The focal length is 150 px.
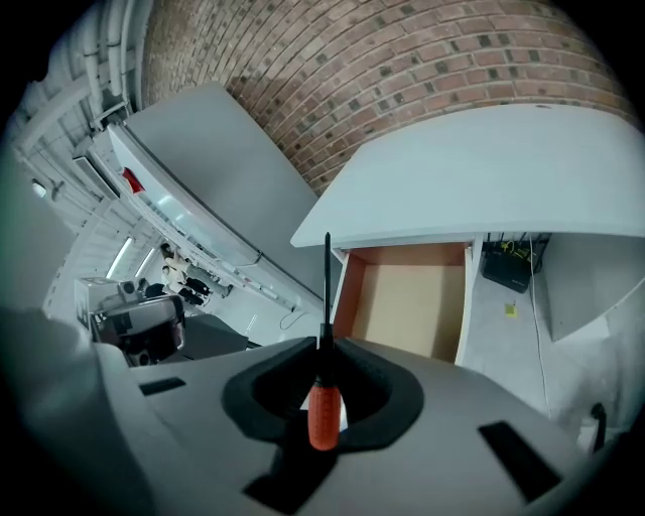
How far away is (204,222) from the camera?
0.46 metres

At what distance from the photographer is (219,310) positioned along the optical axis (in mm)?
2616

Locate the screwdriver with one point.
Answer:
(324,409)

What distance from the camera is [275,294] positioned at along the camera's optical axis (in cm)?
122.7

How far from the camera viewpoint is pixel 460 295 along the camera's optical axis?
0.903ft

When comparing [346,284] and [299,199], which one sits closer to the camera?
[346,284]

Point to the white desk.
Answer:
(485,177)

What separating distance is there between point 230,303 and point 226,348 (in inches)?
86.73

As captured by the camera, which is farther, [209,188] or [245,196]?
[245,196]

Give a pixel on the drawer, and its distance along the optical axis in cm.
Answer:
(409, 297), 35.8 cm

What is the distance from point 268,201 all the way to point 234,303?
2378mm

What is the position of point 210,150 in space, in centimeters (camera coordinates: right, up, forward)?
(-46.0, 44.6, 44.3)

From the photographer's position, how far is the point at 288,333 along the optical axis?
1332 mm

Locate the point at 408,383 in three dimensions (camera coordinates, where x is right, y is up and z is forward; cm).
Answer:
(3.6, -5.2, 5.0)

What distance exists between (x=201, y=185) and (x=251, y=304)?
1.87 meters

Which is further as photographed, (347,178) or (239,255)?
(239,255)

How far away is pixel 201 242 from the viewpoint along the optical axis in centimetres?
73.1

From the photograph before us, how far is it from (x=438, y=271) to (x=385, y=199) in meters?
0.24

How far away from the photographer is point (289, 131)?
0.64m

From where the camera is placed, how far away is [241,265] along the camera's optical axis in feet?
2.43
